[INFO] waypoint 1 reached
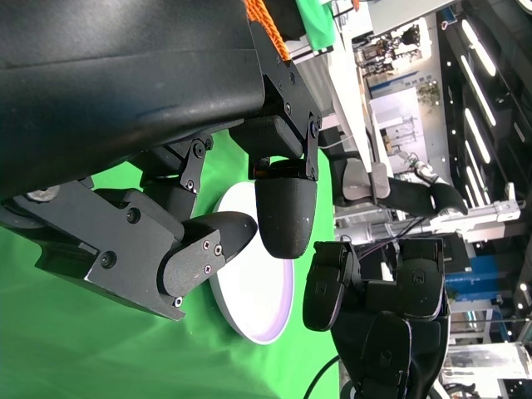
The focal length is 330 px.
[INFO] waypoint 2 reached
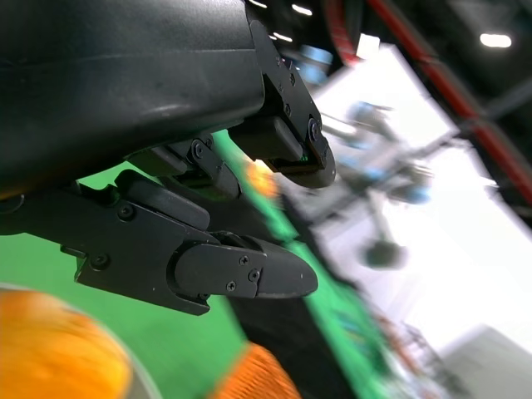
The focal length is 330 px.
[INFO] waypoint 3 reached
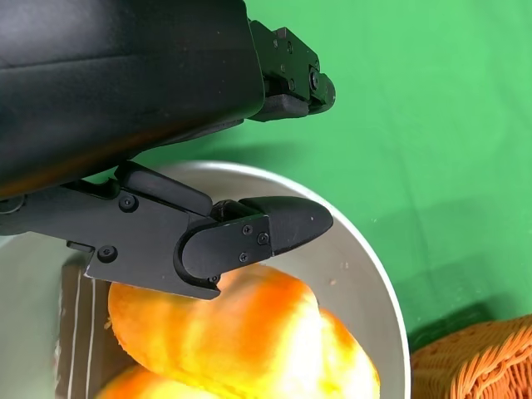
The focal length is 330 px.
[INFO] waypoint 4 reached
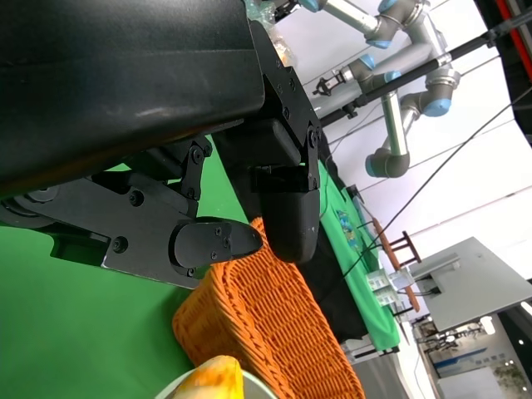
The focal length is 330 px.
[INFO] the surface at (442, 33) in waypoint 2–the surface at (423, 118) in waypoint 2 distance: 184.1 cm.
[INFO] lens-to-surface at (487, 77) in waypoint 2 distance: 287.5 cm.
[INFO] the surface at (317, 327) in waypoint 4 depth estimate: 42.5 cm.
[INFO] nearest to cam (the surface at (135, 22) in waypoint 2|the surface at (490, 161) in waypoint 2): The surface at (135, 22) in waypoint 2.
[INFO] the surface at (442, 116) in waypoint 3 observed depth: 30.1 cm.
